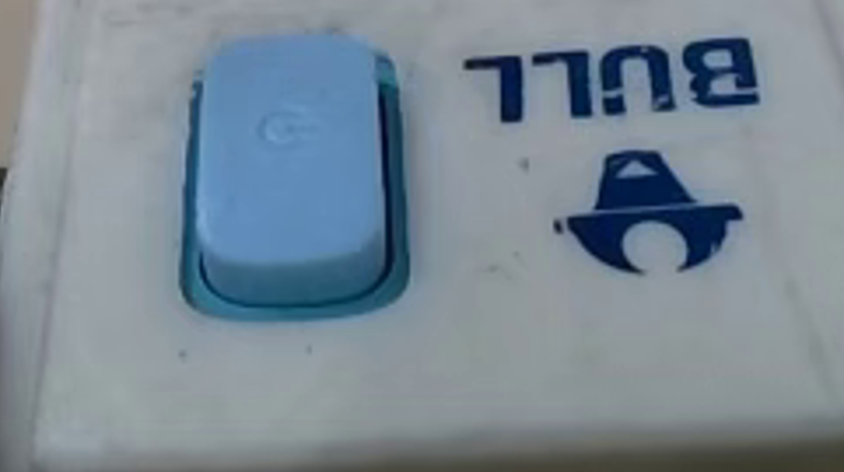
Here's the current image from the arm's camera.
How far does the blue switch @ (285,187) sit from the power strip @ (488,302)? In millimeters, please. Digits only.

13

